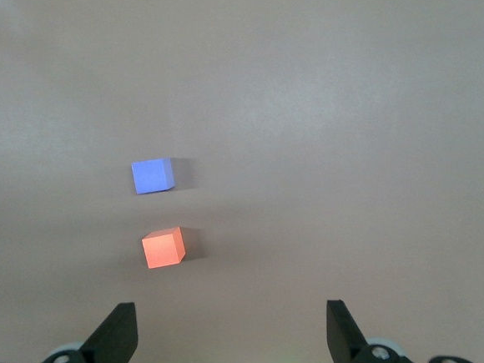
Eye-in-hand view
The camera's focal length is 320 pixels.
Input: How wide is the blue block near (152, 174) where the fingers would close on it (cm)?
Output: Around 7.3 cm across.
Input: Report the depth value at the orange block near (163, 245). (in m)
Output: Roughly 0.626 m from the viewpoint.
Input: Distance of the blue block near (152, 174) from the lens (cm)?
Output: Estimated at 60.6 cm.
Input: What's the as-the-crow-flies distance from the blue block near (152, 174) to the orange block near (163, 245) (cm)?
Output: 13.9 cm
